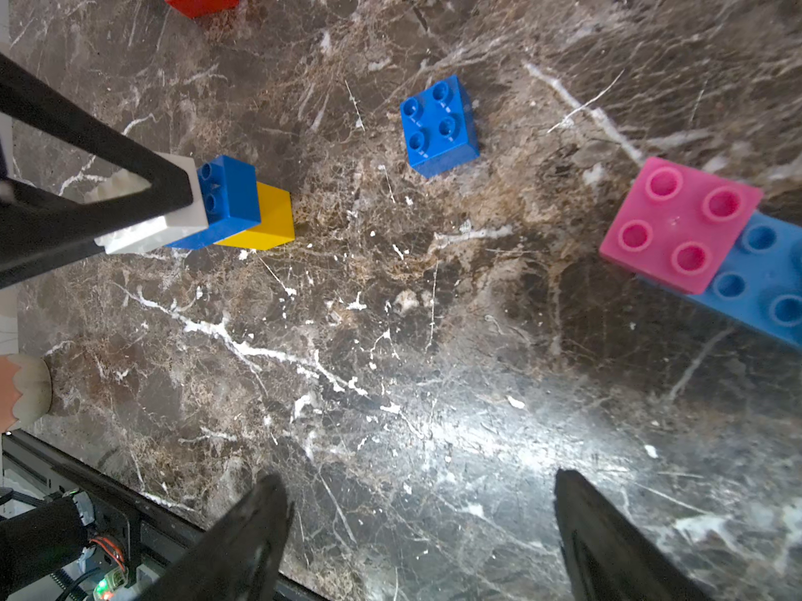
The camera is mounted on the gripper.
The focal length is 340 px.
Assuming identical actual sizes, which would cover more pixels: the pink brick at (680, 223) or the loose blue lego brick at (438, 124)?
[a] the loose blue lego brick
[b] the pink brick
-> [b]
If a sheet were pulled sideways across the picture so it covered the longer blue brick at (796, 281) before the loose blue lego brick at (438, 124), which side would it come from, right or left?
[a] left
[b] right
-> [b]
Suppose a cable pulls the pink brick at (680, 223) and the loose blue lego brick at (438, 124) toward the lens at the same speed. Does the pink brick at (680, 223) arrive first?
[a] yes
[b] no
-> [a]
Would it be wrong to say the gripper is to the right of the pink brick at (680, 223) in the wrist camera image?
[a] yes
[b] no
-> [a]
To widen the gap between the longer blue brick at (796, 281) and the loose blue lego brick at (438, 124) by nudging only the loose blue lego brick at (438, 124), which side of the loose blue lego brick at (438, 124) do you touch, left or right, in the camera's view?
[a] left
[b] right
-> [b]
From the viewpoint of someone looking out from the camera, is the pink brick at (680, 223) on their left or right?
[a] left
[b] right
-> [b]
